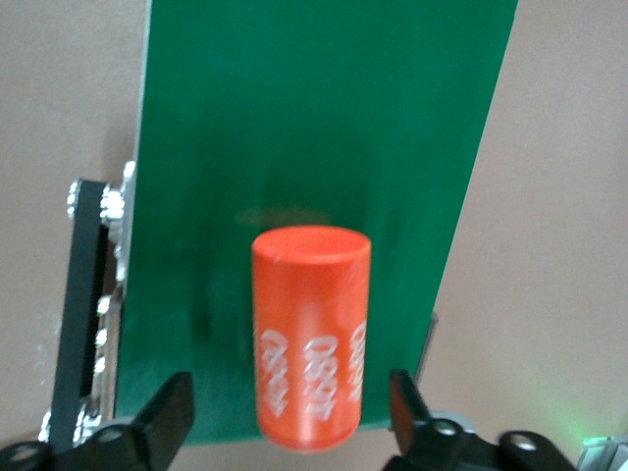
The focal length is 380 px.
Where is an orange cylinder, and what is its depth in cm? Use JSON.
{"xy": [311, 334], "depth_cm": 13.9}
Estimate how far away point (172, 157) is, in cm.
14.4
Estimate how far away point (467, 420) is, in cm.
33.8
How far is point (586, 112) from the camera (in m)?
0.291
